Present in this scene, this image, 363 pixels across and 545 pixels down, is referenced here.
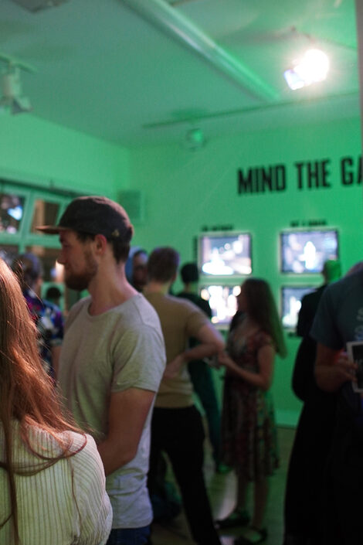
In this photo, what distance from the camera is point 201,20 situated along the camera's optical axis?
347 cm

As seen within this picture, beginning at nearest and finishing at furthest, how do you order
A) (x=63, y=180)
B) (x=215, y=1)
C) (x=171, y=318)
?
(x=171, y=318) < (x=215, y=1) < (x=63, y=180)

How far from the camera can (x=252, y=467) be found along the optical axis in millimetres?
2998

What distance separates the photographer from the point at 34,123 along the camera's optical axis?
539cm

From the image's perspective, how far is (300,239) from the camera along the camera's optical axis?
5793 mm

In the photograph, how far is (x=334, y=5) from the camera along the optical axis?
3.17 meters

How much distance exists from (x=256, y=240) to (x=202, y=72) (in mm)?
2297

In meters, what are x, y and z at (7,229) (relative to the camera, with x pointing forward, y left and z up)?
(5.45, 1.78, 0.44)

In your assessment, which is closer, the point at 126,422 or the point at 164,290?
the point at 126,422

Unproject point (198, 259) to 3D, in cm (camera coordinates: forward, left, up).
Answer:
(637, -21, 16)

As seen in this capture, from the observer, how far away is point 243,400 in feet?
10.2

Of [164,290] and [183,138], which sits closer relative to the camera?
[164,290]

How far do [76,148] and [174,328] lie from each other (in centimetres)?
374

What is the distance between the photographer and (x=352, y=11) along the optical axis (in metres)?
3.24

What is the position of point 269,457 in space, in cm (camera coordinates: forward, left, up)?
(302, -50, -105)

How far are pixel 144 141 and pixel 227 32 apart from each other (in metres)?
2.78

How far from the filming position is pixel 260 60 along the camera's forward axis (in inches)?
162

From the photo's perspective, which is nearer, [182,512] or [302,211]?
[182,512]

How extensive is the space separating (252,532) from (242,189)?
394 centimetres

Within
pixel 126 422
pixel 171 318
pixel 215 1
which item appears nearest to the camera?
pixel 126 422

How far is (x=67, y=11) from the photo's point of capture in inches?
128

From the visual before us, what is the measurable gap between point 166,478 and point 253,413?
1284 mm

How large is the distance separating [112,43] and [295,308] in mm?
3373
